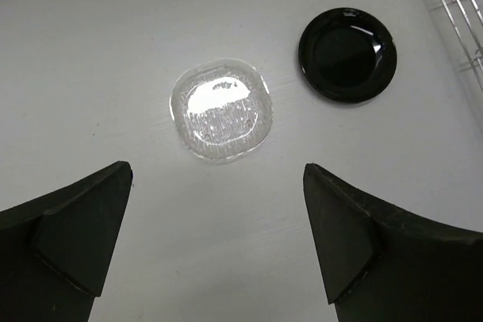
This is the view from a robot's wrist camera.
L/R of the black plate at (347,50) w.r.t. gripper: Right
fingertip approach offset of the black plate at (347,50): 32 cm
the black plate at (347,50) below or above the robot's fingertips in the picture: Above
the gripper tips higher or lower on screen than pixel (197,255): Higher
